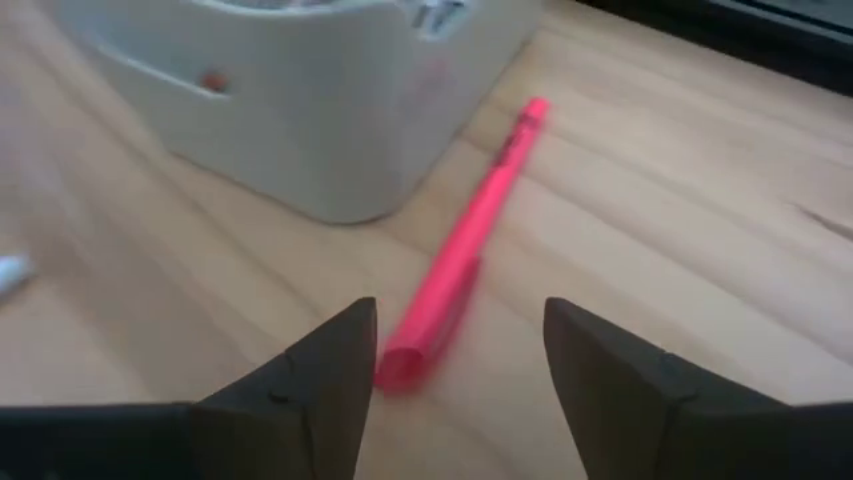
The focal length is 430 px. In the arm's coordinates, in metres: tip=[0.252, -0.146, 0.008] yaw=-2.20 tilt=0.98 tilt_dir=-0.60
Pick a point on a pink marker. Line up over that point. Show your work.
Pink marker: at (469, 240)
Going straight down, the gripper lands at: (461, 357)
Gap right in the image ≈ 0.004 m
Gap up in the image ≈ 0.035 m
Image right, in the arm's axes = (cos(yaw), sin(yaw)) = (cos(-2.20), sin(-2.20)) = (-0.589, -0.808)
Image up, in the arm's axes = (-sin(yaw), cos(yaw)) = (0.808, -0.589)
Move = gap right × image right + gap up × image up = 0.004 × (-0.589, -0.808) + 0.035 × (0.808, -0.589) = (0.026, -0.024) m
Target = tip + move = (0.252, -0.146) + (0.026, -0.024) = (0.278, -0.170) m
Length of the move = √(0.026² + (-0.024)²) = 0.035 m
Lined up before moving (within 0.02 m)? 0.035 ≥ 0.02, so no
